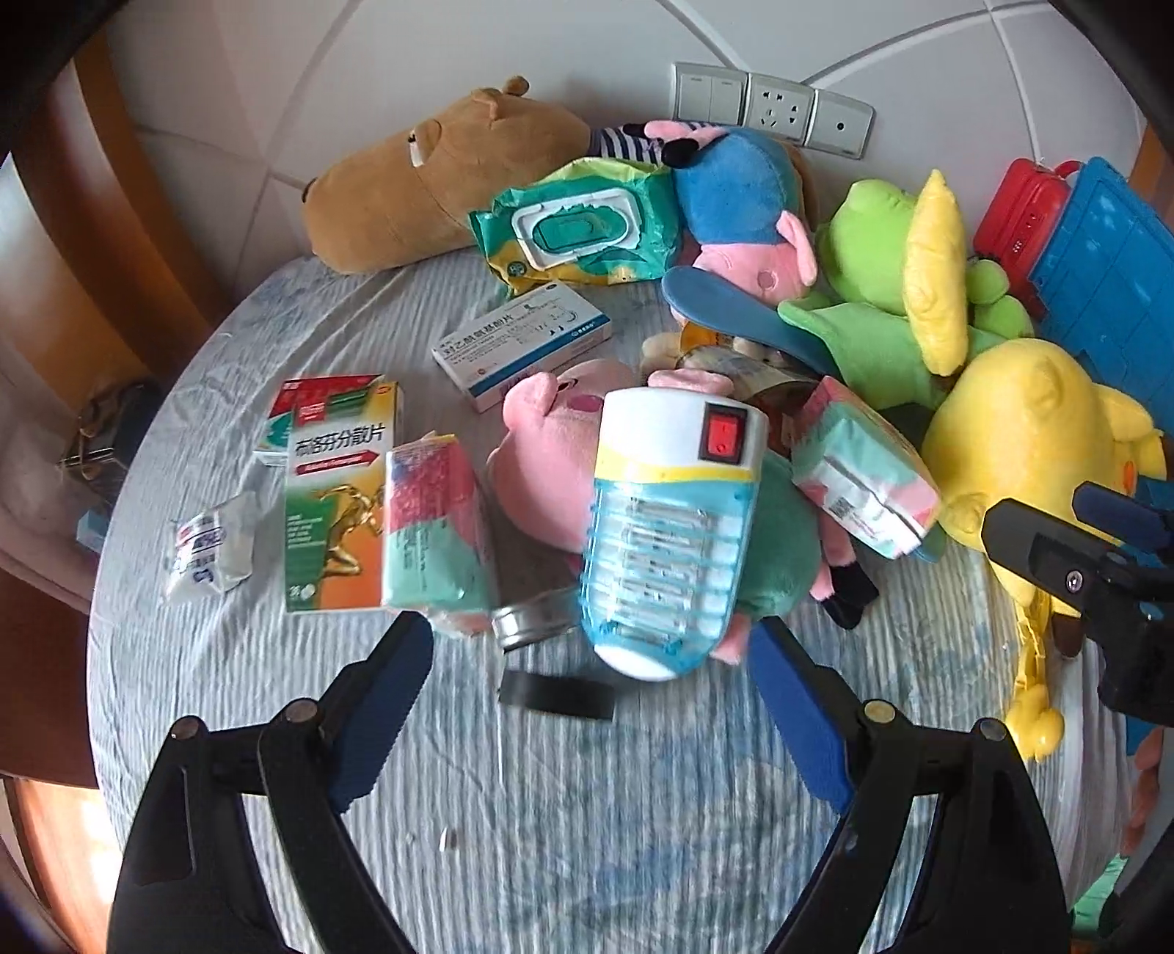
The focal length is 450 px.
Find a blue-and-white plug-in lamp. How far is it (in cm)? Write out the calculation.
Position in the image: (668, 536)
Edge pixels: (591, 523), (748, 545)
Apparent size = √((748 − 591)² + (545 − 523)²) = 159 px
Physical size ≈ 6.2 cm
Distance = focal length × physical size / apparent size = 450 × 6.2 / 159 = 17.5 cm
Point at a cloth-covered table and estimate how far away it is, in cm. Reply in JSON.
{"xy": [587, 822], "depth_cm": 19.5}
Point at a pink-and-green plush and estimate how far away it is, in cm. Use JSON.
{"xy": [547, 455], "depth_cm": 21.1}
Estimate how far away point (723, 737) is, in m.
0.21
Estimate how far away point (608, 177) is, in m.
0.26
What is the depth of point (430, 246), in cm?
35.4
